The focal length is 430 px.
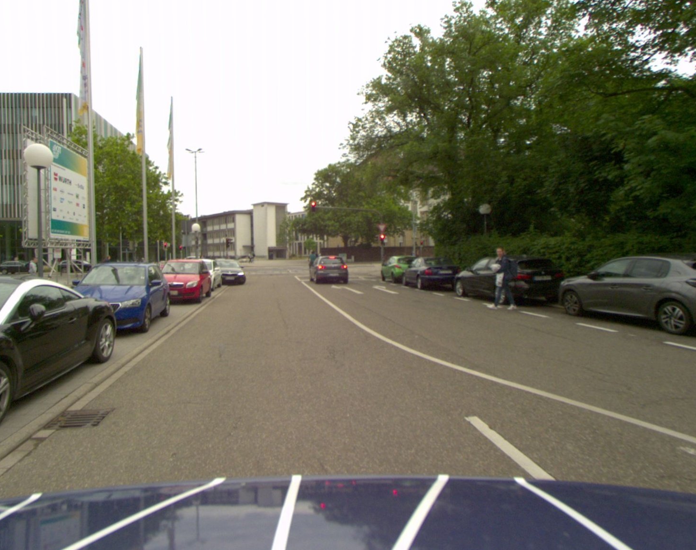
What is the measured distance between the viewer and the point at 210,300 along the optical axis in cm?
1637

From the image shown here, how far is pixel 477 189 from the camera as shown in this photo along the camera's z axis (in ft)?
84.0

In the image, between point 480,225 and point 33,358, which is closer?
point 33,358

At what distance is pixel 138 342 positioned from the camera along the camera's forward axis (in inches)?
328

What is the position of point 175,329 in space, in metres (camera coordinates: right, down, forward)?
(-4.13, 1.28, 9.91)

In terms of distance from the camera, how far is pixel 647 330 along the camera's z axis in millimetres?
9844

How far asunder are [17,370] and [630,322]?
10.6 m

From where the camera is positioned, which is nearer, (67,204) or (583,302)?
(583,302)

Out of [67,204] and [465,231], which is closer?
[67,204]

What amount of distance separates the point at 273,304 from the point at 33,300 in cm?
1025

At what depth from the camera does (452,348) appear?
7.64 meters

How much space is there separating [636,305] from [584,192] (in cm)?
652

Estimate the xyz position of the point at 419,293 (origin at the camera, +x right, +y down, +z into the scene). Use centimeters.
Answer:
(273, 74, 1790)

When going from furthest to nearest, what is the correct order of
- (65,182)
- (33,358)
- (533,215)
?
(533,215)
(65,182)
(33,358)

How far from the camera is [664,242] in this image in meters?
12.6

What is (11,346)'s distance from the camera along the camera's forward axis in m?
3.91

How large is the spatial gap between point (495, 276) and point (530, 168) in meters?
10.8

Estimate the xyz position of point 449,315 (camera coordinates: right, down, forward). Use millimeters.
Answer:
(2545, 1018, 11652)

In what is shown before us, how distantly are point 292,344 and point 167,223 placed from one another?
28.8 meters

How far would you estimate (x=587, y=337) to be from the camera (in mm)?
8790

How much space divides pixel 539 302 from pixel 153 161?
3071 centimetres

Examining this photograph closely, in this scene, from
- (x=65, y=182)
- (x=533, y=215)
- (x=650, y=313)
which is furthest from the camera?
(x=533, y=215)

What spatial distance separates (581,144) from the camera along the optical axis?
14.0 m
